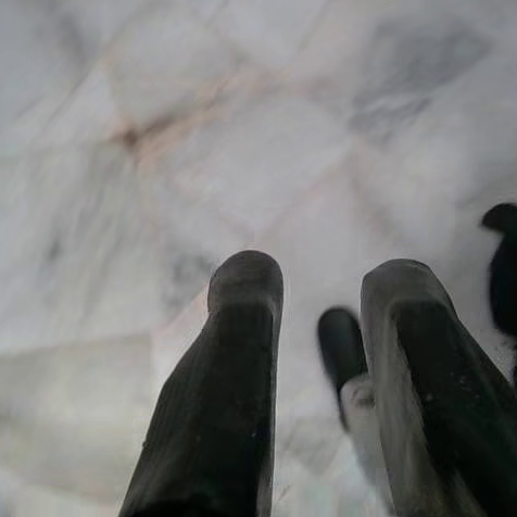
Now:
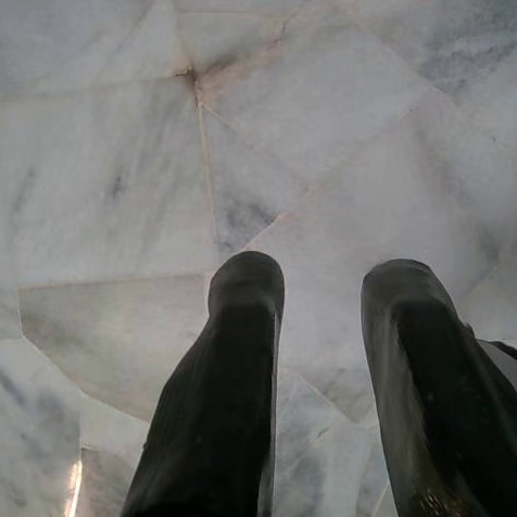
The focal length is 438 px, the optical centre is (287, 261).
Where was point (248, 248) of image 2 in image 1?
[194, 303]
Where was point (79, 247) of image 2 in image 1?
[14, 316]
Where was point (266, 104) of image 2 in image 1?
[206, 162]
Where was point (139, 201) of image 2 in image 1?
[79, 263]
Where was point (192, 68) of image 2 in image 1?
[131, 131]
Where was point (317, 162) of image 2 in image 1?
[260, 214]
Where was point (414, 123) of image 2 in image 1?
[348, 172]
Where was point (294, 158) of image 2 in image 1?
[237, 211]
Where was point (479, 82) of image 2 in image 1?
[402, 133]
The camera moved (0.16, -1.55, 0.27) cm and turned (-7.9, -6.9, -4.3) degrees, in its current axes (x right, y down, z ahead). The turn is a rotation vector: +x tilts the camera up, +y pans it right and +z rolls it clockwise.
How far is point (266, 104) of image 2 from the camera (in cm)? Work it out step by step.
In image 1: (206, 162)
Lens distortion: small
Corrected for the turn = (206, 162) rotated by (7.9, 6.9, 4.3) degrees = (268, 94)
Disparity in y = 94 − 104 = -10 px
Pixels from centre = 94 − 261 = -167 px
Depth = (focal length × move down − pixels from centre × move ahead) / disparity = (438 × (-1.55) − (-167) × 0.27) / (-10) = (-678.9 − (-45.09)) / (-10) = -633.81 / (-10) = 63.4 cm
